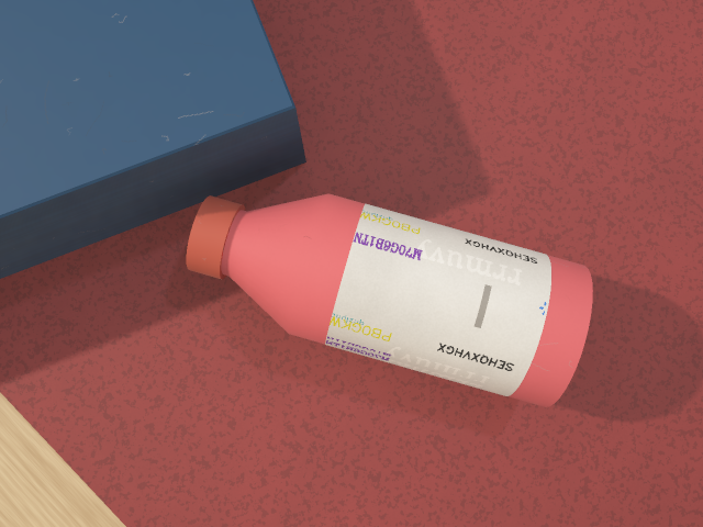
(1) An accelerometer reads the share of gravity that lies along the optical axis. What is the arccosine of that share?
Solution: 7°
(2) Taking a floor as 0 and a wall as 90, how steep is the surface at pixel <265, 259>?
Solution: 31°
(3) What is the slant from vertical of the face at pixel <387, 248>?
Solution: 70°
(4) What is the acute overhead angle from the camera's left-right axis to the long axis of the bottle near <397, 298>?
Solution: 16°
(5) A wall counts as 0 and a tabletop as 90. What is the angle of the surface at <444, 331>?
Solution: 64°
